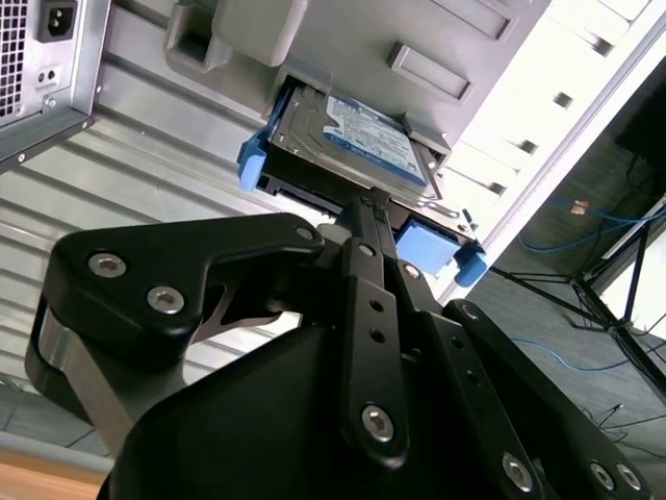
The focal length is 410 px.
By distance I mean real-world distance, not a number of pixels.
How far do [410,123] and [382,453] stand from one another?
0.261 metres

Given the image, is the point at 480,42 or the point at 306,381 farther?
the point at 480,42

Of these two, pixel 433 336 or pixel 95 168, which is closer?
pixel 433 336

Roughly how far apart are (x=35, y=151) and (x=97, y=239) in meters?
0.231

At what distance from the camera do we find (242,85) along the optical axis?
0.969 ft

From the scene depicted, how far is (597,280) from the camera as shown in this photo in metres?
1.249

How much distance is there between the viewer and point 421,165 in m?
0.237

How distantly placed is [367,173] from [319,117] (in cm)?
5.4

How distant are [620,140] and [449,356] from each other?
4.334 feet

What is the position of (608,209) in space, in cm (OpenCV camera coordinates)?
(84.0, -11.5, 123.9)

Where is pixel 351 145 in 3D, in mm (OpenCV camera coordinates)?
(10, -51, 204)

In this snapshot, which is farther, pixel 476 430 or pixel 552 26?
pixel 552 26

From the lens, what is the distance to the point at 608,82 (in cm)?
29.5

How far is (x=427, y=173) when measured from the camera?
8.97 inches

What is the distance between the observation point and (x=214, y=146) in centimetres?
32.5

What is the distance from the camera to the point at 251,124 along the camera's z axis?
315 mm

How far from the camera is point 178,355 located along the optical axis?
0.074 m

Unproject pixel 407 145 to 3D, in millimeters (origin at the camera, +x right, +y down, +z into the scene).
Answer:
(47, -64, 256)

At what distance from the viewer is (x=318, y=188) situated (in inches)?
6.92

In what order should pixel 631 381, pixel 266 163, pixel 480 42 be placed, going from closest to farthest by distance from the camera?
1. pixel 266 163
2. pixel 480 42
3. pixel 631 381

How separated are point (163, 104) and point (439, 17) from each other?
206mm

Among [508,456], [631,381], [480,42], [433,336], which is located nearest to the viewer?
[508,456]

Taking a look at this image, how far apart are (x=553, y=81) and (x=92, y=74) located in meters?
0.330
